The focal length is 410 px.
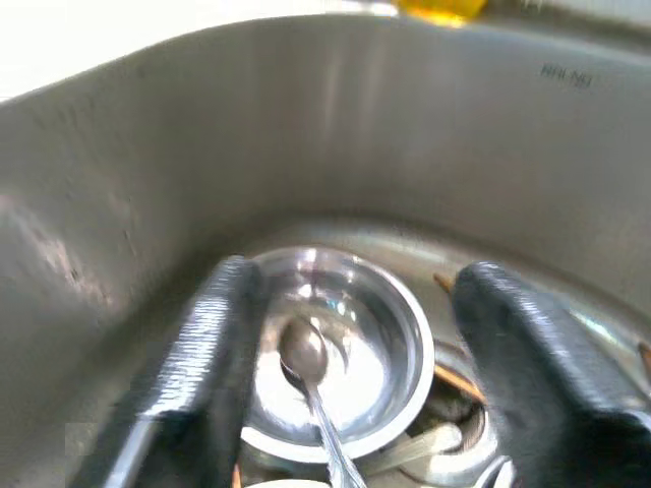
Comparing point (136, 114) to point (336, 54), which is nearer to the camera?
point (136, 114)

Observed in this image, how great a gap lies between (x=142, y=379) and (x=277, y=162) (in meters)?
0.254

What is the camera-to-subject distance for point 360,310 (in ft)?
1.001

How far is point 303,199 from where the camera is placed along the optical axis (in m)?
0.331

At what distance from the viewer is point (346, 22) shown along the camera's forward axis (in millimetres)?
261

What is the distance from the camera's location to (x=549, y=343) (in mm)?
65

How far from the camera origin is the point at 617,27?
258 millimetres

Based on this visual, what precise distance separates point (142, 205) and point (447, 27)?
21.8cm

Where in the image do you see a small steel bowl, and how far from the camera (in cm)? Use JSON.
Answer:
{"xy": [377, 345], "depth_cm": 29.4}

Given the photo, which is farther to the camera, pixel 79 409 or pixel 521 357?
pixel 79 409

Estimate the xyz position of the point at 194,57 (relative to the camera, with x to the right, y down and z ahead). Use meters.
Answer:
(-0.074, -0.100, 0.226)

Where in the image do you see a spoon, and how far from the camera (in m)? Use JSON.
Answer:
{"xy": [303, 352], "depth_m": 0.300}

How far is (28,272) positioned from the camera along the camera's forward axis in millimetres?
190

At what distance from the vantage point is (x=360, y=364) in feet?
0.956

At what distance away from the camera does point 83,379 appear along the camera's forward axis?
9.33 inches

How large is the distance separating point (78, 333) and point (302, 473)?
14.8 centimetres

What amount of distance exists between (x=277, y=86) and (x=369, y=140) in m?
0.083

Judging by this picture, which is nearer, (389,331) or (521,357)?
(521,357)

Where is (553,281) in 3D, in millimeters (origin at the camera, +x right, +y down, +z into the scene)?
(185, 36, 336)
